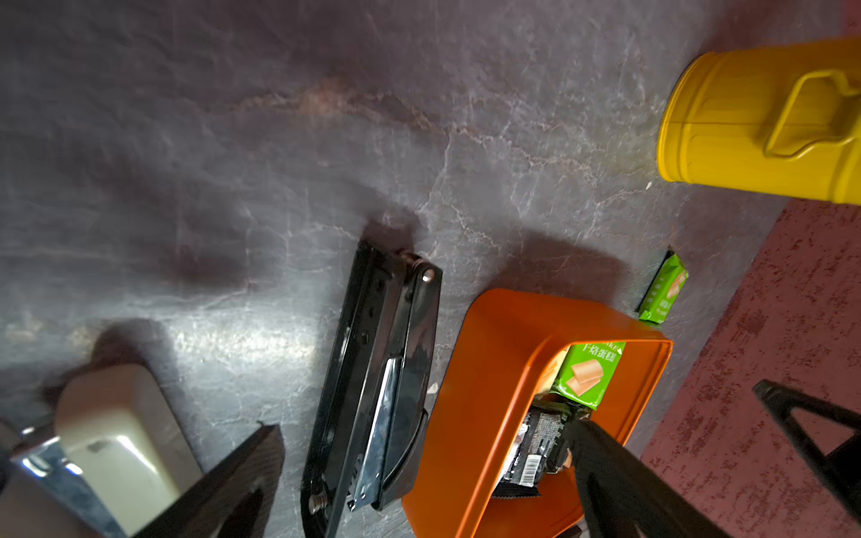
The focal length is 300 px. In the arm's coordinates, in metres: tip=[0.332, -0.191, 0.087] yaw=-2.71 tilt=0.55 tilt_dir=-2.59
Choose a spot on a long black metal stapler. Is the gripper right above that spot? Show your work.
Long black metal stapler: pixel (369, 449)
Spot straight below the gripper: (376, 359)
Offset right in the picture: about -0.004 m
Offset up in the picture: about -0.060 m
Picture right, in the arm's axes = (cos(yaw), sin(yaw)) = (cos(-2.71), sin(-2.71)) = (-0.908, -0.418)
Picture up, in the arm's axes = (-sin(yaw), cos(yaw)) = (0.418, -0.908)
Move = offset right * picture right + offset up * picture up = -0.004 * (-0.908, -0.418) + (-0.060) * (0.418, -0.908) = (-0.021, 0.056) m
Goal = tip + move = (0.332, -0.191) + (-0.021, 0.056) = (0.311, -0.135) m
Length of the move = sqrt((-0.021)^2 + 0.056^2) = 0.060 m
Lined up (within 0.02 m)? 0.060 >= 0.02, so no
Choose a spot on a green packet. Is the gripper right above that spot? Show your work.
Green packet: pixel (590, 363)
Spot straight below the gripper: (376, 359)
Offset right in the picture: about 0.186 m
Offset up in the picture: about -0.086 m
Picture right, in the arm's axes = (cos(yaw), sin(yaw)) = (cos(-2.71), sin(-2.71)) = (-0.908, -0.418)
Picture up, in the arm's axes = (-sin(yaw), cos(yaw)) = (0.418, -0.908)
Move = offset right * picture right + offset up * picture up = 0.186 * (-0.908, -0.418) + (-0.086) * (0.418, -0.908) = (-0.205, 0.000) m
Goal = tip + move = (0.332, -0.191) + (-0.205, 0.000) = (0.127, -0.191) m
Length of the move = sqrt((-0.205)^2 + 0.000^2) = 0.205 m
Lined up (within 0.02 m)? 0.205 >= 0.02, so no
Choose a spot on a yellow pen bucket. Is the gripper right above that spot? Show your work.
Yellow pen bucket: pixel (760, 126)
Spot straight below the gripper: (376, 359)
Offset right in the picture: about 0.251 m
Offset up in the picture: about 0.085 m
Picture right, in the arm's axes = (cos(yaw), sin(yaw)) = (cos(-2.71), sin(-2.71)) = (-0.908, -0.418)
Picture up, in the arm's axes = (-sin(yaw), cos(yaw)) = (0.418, -0.908)
Move = offset right * picture right + offset up * picture up = 0.251 * (-0.908, -0.418) + 0.085 * (0.418, -0.908) = (-0.192, -0.182) m
Goal = tip + move = (0.332, -0.191) + (-0.192, -0.182) = (0.140, -0.373) m
Length of the move = sqrt((-0.192)^2 + (-0.182)^2) = 0.265 m
Lined up (within 0.02 m)? 0.265 >= 0.02, so no
